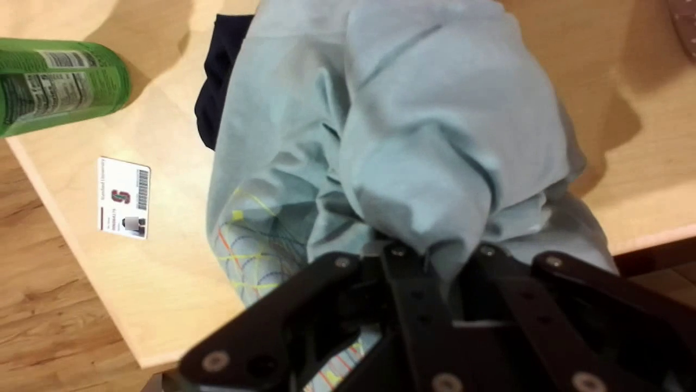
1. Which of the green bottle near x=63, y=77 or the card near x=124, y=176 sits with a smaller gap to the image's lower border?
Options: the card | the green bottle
the card
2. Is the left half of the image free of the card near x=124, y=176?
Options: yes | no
no
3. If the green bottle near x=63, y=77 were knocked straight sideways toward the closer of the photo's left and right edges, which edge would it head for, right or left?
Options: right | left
left
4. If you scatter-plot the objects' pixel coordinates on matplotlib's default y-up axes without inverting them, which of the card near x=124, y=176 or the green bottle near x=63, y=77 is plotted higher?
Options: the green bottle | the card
the card
